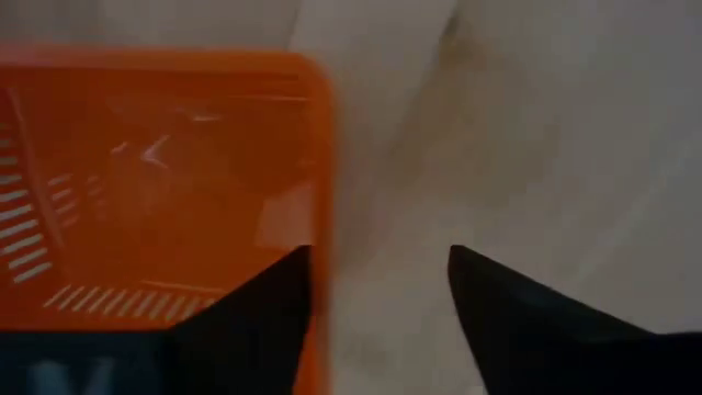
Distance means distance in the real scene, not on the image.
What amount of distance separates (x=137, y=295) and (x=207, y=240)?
0.152ft

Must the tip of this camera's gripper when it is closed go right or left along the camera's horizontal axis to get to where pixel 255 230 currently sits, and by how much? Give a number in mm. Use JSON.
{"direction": "left", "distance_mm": 52}

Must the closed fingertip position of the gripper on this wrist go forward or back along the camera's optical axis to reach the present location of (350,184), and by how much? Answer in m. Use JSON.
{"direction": "forward", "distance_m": 0.033}

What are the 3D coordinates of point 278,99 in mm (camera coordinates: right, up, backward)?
(-28, 37, -130)

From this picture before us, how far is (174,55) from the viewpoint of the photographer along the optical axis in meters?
0.129

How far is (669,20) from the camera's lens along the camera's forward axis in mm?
108

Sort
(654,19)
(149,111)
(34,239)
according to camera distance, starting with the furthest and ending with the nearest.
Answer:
(34,239) > (149,111) > (654,19)

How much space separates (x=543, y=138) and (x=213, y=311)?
12.0 cm

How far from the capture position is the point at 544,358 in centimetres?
6.3

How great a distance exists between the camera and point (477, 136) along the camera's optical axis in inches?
5.08

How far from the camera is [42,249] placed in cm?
15.8

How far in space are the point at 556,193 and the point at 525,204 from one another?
1.1 centimetres

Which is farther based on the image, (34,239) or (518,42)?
(34,239)

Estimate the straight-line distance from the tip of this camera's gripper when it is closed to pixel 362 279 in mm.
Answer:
52

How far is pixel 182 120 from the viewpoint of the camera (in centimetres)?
13.6

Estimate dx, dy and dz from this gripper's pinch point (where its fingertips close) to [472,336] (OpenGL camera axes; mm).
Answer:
(20, -15, 19)

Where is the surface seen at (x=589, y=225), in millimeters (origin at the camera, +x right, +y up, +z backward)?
(91, -9, -136)

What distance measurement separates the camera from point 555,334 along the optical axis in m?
0.060

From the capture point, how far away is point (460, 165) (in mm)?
134

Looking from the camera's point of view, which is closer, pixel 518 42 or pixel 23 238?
pixel 518 42

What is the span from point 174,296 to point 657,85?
0.680 ft

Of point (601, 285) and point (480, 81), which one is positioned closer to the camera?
point (480, 81)

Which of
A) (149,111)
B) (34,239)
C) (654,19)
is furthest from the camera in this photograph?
(34,239)

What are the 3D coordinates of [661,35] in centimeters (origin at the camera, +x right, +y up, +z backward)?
(9.6, 5.2, -11.0)

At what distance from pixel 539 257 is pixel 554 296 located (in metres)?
0.081

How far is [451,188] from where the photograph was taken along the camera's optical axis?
0.452 feet

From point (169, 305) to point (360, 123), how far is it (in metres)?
0.120
